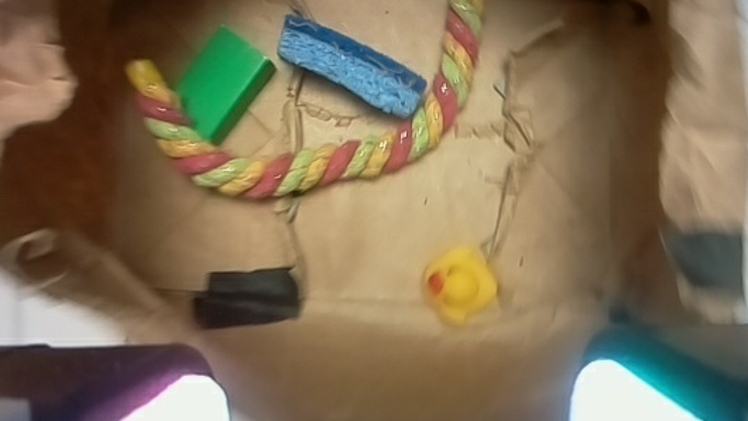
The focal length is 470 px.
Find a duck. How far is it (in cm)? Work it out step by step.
Pixel: (457, 280)
Edge pixels: (432, 306), (486, 262)
Size in pixels = √((486 − 432)² + (306 − 262)²) = 70 px
Physical size ≈ 3.3 cm
Distance = focal length × physical size / size in pixels = 470 × 3.3 / 70 = 22.2 cm
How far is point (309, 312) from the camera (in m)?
0.228
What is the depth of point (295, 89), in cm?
22.7
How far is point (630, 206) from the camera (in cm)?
22.1
